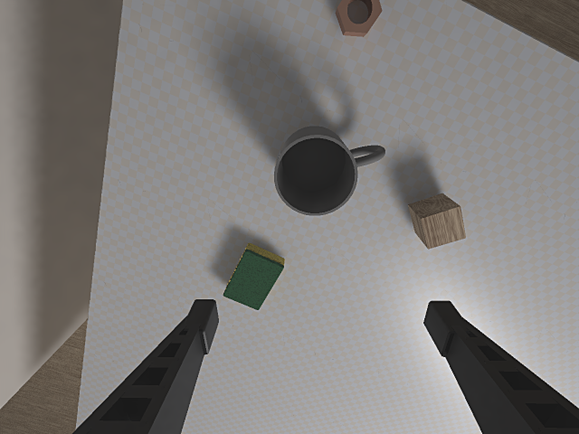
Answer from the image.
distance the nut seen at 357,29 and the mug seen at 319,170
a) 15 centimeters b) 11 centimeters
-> a)
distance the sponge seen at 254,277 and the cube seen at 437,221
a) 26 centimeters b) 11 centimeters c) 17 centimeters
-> a)
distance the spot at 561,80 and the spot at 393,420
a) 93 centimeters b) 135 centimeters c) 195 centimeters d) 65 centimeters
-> d)
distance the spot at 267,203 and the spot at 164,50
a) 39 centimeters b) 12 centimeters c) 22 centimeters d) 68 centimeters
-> c)
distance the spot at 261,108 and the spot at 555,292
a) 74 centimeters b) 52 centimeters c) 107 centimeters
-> b)
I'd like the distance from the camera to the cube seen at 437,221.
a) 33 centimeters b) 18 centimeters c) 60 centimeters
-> a)
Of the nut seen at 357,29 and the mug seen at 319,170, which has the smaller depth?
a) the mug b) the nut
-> b)
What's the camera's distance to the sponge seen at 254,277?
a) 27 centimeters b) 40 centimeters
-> b)
